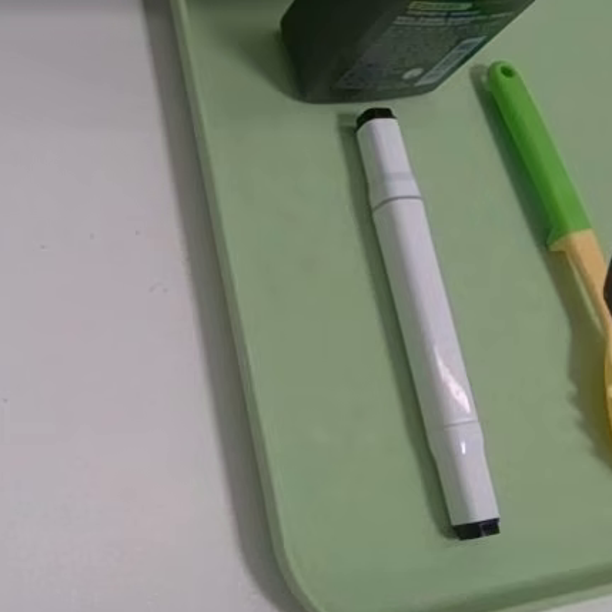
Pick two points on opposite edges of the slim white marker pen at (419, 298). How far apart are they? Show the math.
Actual span ~ 15.2 cm
Opposite edges: (372, 108), (479, 536)
Apparent span = sqrt((479 - 372)**2 + (536 - 108)**2) = 441 px
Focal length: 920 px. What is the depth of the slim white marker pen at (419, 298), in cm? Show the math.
Distance from the camera = focal length * actual span / apparent span = 920 * 15.2 / 441 = 31.7 cm
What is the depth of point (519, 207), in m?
0.361
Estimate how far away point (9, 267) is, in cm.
28.3
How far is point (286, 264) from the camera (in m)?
0.314
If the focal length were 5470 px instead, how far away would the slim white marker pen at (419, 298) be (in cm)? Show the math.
Distance from the camera = focal length * actual span / apparent span = 5470 * 15.2 / 441 = 188.5 cm
